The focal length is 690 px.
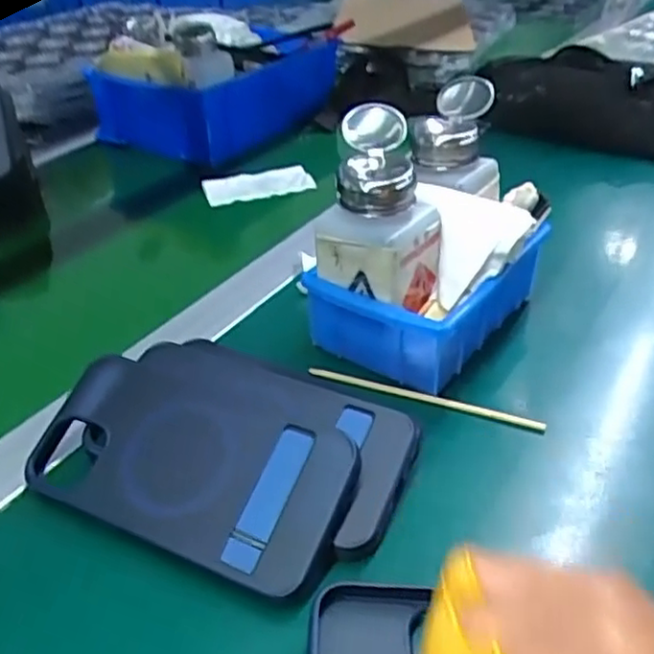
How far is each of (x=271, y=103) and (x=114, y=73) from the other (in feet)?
0.50

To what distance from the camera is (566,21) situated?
1.13 metres

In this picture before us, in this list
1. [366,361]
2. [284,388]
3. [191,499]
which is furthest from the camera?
[366,361]

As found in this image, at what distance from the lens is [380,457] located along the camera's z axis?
0.31 metres

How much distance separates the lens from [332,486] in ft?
0.94

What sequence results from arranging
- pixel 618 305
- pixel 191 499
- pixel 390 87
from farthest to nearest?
pixel 390 87, pixel 618 305, pixel 191 499

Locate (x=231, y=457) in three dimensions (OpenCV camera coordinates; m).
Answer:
(-0.042, 0.057, 0.301)

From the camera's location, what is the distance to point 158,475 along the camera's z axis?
0.30m

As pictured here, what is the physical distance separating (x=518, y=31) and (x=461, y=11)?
0.312 ft

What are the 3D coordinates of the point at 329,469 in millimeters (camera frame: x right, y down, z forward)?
(1, 60, 291)

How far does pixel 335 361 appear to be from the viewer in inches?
15.60

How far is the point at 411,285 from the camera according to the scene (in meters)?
0.37

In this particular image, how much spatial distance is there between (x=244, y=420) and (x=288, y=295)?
16.0cm

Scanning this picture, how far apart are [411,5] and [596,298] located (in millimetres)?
789

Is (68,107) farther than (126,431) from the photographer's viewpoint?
Yes

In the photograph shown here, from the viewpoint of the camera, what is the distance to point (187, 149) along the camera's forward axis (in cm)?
65.7

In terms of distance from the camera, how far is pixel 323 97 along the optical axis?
740 mm

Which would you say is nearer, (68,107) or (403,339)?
(403,339)

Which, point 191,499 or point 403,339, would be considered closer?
point 191,499

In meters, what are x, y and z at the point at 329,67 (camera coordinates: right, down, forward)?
(0.003, -0.290, 0.771)

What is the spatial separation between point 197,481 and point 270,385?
0.06m

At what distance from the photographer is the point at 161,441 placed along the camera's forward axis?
0.31m

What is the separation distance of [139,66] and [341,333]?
0.39 meters
